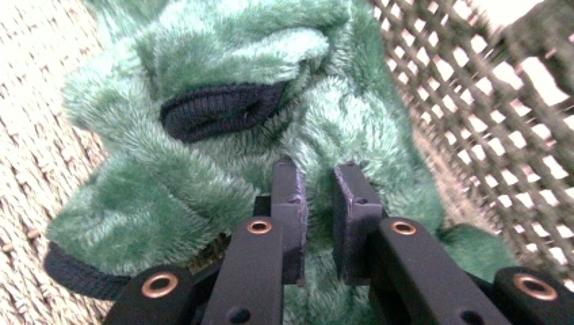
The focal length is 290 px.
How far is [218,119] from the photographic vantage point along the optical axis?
10.3 centimetres

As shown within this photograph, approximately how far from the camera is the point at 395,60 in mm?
156

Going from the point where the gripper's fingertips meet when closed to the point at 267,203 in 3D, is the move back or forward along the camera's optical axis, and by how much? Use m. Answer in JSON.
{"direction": "back", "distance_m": 0.027}

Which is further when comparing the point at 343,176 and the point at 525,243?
the point at 525,243

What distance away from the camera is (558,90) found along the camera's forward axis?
97mm

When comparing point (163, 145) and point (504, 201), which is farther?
point (504, 201)

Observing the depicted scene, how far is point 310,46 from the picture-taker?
0.309ft

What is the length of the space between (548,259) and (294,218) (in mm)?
143

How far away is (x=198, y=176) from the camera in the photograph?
0.103 m

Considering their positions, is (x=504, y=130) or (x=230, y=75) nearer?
(x=230, y=75)

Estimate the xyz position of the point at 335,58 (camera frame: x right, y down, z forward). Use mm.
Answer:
(16, -36, 100)

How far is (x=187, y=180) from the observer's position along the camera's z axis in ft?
0.336

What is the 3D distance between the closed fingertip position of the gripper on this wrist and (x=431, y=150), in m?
0.088

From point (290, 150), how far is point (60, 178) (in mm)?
118

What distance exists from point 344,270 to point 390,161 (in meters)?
0.042

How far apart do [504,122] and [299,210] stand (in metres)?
0.102

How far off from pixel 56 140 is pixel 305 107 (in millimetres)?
129

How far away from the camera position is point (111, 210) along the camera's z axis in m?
0.102

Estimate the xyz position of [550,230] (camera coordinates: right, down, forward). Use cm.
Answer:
(11.9, 3.1, 13.1)

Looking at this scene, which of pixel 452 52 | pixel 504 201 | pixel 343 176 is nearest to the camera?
pixel 343 176

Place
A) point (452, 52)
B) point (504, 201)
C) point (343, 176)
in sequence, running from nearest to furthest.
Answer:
1. point (343, 176)
2. point (452, 52)
3. point (504, 201)

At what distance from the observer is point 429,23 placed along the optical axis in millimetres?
124

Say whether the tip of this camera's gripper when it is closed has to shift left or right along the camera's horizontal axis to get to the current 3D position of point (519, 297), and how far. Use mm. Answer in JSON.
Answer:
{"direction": "right", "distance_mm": 31}

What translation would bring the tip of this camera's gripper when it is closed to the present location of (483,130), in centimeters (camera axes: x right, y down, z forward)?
(8.0, -2.2, 1.9)

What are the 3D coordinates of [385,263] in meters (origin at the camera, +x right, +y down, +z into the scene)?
(0.022, 0.022, 0.065)

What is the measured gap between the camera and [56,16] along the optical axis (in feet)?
0.517

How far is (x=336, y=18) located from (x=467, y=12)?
5.3 centimetres
